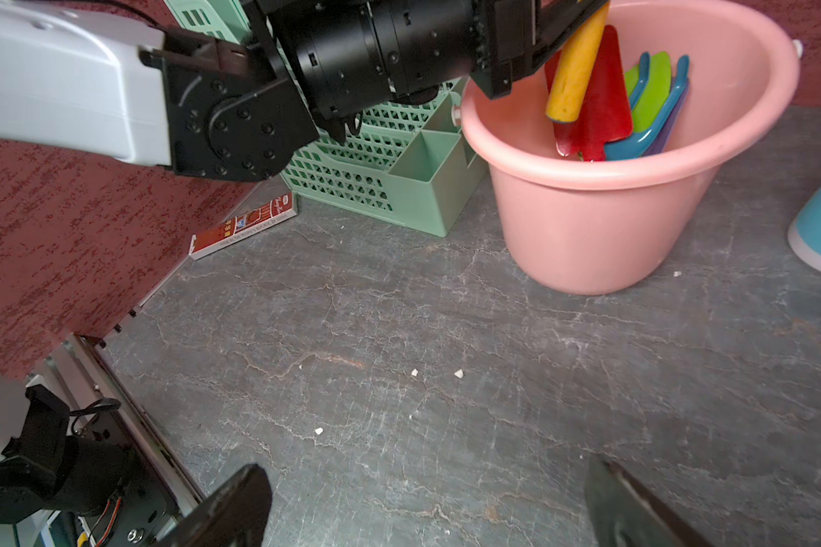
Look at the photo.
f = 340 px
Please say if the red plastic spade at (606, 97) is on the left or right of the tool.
Right
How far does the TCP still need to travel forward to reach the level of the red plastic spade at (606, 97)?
28.5 cm
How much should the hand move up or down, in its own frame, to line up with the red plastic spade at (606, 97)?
Up by 9.5 cm
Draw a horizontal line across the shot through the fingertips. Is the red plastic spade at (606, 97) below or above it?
Above
